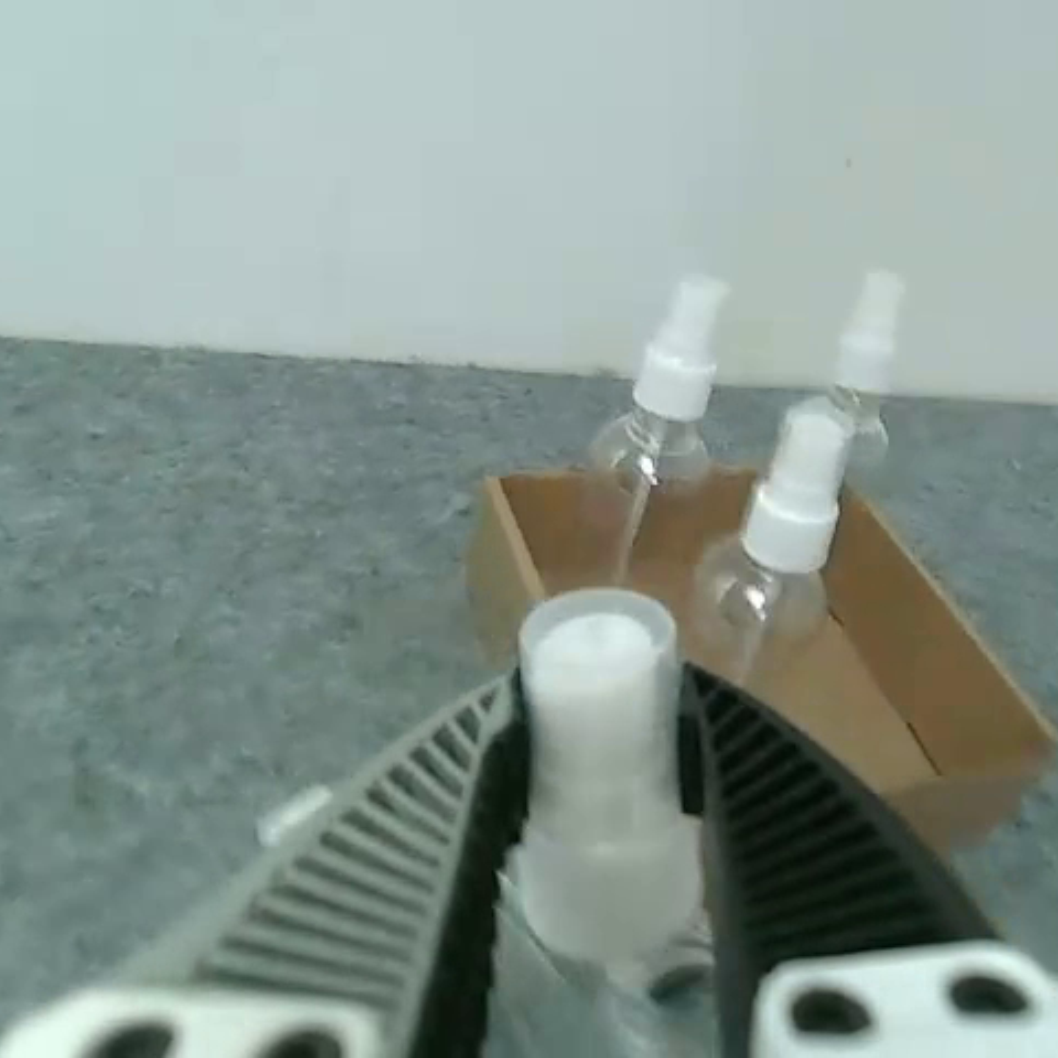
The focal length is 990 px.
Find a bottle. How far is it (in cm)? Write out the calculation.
Pixel: (651, 457)
Endpoints: (626, 412), (711, 459)
Span in the image = √((711 - 626)² + (459 - 412)²) = 97 px
Actual span ≈ 3.2 cm
Depth = focal length × actual span / span in the image = 990 × 3.2 / 97 = 32.7 cm
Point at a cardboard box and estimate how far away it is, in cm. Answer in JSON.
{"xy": [895, 688], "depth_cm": 37.8}
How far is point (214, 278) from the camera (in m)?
0.43
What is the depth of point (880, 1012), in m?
0.07
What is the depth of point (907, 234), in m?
0.52
